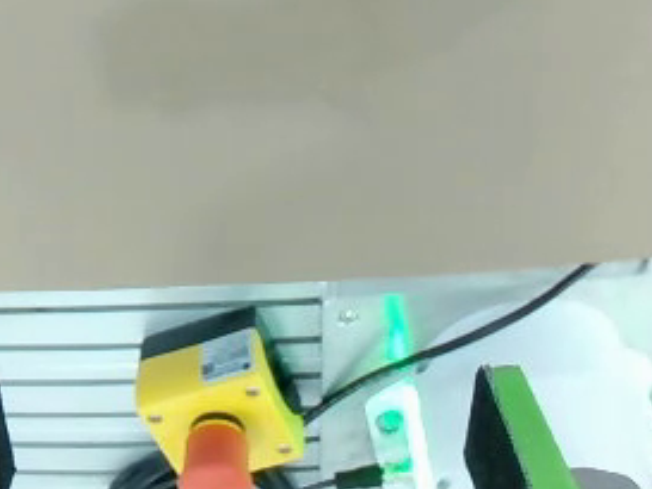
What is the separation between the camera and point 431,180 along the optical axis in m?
0.291

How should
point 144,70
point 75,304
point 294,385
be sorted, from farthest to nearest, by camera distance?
point 294,385, point 75,304, point 144,70

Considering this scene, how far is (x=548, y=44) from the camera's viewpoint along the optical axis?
26.4cm

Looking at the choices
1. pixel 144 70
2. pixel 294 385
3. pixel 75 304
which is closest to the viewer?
pixel 144 70

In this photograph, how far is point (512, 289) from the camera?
1.564 feet

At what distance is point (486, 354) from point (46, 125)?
295 mm

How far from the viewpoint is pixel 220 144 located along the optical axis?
0.275 m

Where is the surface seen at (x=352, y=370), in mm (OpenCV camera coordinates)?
(16, 75, 509)

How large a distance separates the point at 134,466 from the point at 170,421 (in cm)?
12.4

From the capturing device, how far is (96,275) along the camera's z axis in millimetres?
303

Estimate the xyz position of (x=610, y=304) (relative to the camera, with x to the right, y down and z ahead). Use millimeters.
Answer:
(167, 37, 492)

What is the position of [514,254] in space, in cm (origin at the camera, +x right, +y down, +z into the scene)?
(6.9, 0.4, 31.5)

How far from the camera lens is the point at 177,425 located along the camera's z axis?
462 mm

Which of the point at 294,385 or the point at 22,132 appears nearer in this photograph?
the point at 22,132

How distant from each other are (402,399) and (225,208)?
0.801 feet

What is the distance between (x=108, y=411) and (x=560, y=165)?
0.354m

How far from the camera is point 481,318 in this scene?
48.2cm

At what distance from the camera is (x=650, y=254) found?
32.3 cm

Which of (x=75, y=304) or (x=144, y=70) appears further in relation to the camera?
(x=75, y=304)

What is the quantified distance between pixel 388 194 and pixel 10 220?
0.130 m

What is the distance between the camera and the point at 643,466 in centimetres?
43.2

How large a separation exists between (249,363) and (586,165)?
0.226 m

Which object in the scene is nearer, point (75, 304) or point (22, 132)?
point (22, 132)
